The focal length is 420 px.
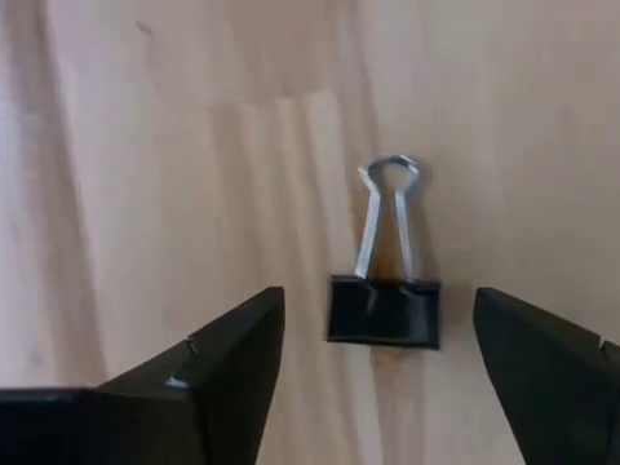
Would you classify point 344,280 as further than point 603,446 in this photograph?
Yes

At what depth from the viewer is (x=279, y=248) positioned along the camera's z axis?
0.136 metres

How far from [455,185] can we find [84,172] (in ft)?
0.397

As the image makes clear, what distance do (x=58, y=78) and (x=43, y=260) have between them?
0.061 metres

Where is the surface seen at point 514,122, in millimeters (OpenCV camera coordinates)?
(62, -33, 120)

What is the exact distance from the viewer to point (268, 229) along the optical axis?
0.136 meters

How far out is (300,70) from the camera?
131 mm

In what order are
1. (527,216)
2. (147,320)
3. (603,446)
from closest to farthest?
(603,446) → (527,216) → (147,320)

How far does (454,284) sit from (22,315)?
147 millimetres

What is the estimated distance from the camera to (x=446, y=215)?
0.126 metres

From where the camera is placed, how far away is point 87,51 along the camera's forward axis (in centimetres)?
14.3

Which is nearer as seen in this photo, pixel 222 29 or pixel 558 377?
pixel 558 377

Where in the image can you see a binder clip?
(384, 304)

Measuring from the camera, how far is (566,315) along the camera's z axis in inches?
4.77

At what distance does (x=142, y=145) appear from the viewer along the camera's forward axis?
14.2 cm

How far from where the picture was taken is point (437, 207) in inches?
4.97

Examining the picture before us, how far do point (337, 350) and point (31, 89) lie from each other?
0.436ft

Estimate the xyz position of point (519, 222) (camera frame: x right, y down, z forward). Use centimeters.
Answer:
(6.4, -0.3, 12.2)
